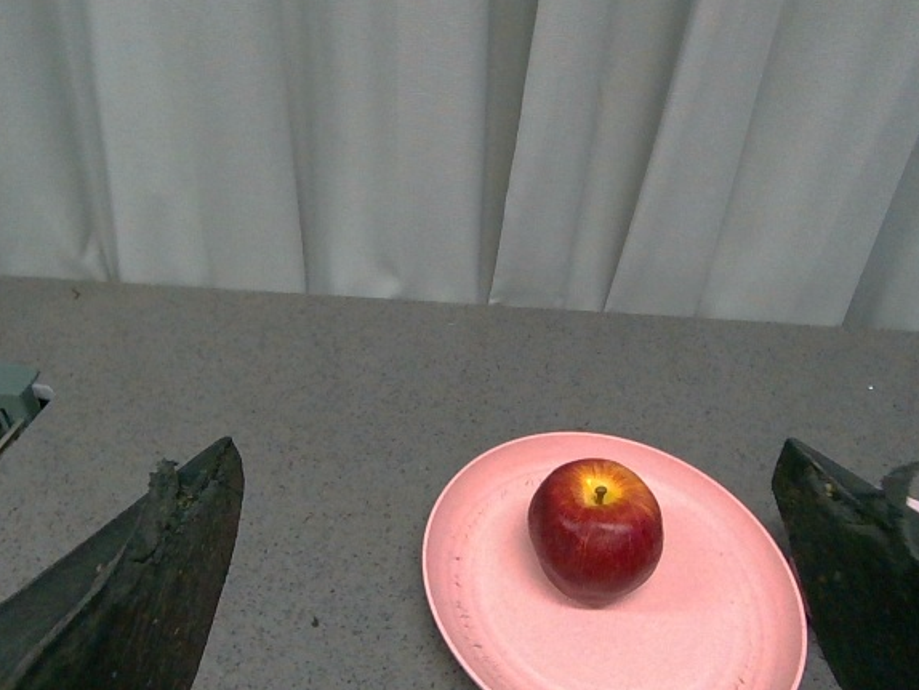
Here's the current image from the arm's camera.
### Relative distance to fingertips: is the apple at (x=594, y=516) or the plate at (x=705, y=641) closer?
The apple

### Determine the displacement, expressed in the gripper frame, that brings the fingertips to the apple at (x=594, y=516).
Right: 75 mm; down: 196 mm; forward: 182 mm

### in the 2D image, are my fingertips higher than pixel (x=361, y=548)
Yes

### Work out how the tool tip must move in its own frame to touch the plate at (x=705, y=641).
Right: 144 mm; down: 271 mm; forward: 156 mm

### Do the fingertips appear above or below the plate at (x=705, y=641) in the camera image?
Above

